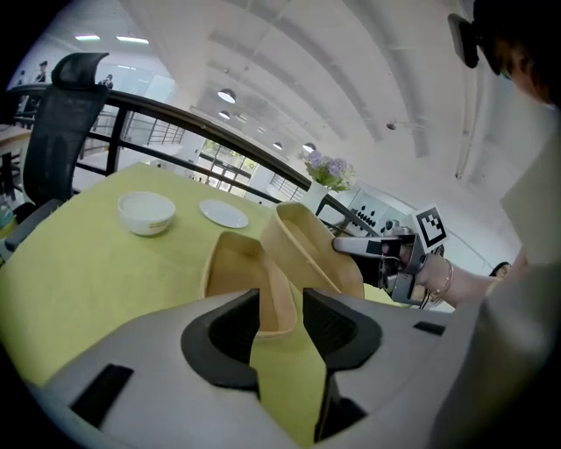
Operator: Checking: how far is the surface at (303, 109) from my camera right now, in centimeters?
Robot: 377cm.
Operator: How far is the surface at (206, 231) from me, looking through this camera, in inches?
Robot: 11in.
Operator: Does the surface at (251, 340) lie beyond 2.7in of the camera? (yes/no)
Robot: Yes.
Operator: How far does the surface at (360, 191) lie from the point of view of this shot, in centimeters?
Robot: 528cm.
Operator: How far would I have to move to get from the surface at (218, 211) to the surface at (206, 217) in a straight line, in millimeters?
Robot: 58mm.
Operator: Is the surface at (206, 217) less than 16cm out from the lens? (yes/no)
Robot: No.
